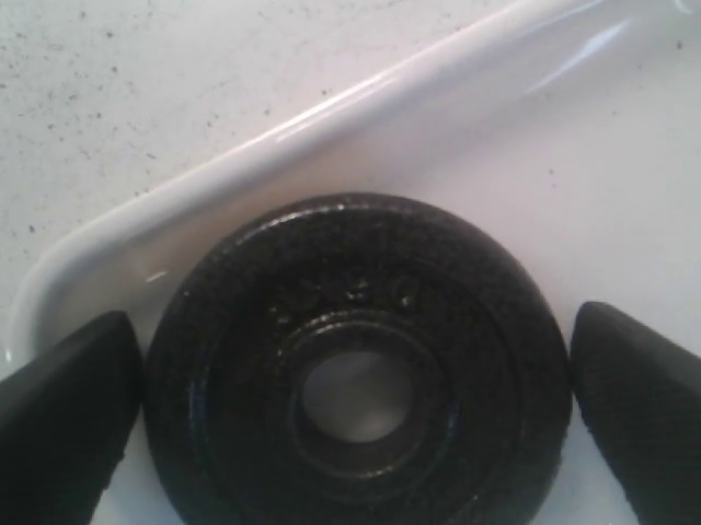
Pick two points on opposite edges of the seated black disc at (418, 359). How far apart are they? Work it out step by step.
Actual size: about 7.9 cm
Edges: (148, 359), (566, 359)
Size in the image = 566 - 148 = 418 px
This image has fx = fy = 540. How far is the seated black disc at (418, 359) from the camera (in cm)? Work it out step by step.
Distance from the camera = focal length * actual size / size in the image = 540 * 7.9 / 418 = 10.2 cm
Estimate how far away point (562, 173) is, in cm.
12.3
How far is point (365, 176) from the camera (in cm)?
12.1
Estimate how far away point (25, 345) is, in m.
0.119
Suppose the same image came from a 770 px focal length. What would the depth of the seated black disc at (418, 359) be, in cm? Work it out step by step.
Distance from the camera = focal length * actual size / size in the image = 770 * 7.9 / 418 = 14.6 cm
